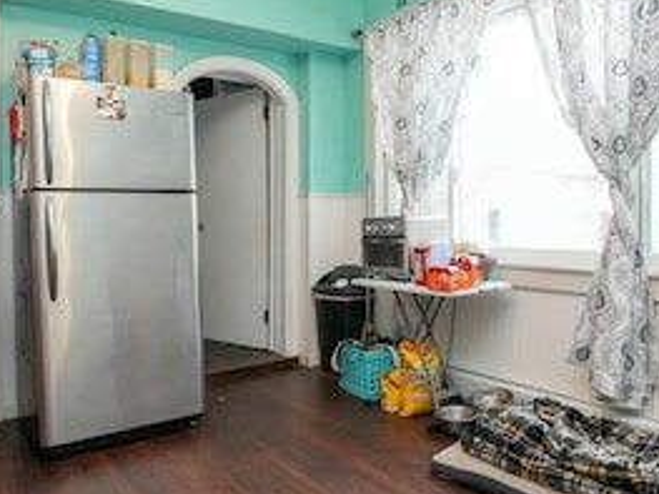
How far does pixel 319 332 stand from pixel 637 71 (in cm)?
247

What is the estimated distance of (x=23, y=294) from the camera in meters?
2.81

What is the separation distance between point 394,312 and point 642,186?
1741 mm

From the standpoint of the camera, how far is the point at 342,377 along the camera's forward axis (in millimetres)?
3640

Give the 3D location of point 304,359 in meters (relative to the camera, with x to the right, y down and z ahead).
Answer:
(-0.19, 0.80, 4.18)

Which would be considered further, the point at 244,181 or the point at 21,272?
the point at 244,181

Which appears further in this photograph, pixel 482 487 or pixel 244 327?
pixel 244 327

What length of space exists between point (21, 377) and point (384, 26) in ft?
9.81

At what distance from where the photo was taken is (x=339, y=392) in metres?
3.55

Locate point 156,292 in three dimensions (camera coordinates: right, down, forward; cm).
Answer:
(-85, 21, 279)

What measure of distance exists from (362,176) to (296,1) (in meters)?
1.26

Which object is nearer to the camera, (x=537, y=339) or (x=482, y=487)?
(x=482, y=487)

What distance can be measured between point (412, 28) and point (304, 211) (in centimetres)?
142

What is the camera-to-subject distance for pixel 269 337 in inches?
171

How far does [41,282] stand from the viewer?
250 cm

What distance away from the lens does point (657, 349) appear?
2.50 m

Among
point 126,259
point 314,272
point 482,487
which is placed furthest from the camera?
point 314,272

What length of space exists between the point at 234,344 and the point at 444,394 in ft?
6.48

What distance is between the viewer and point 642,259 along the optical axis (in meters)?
2.52

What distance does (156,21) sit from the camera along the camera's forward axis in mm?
3375

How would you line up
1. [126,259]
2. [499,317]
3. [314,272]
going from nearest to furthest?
[126,259]
[499,317]
[314,272]

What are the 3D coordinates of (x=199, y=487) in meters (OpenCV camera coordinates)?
(-0.52, 0.95, 2.29)

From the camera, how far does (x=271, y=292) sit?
14.1 ft
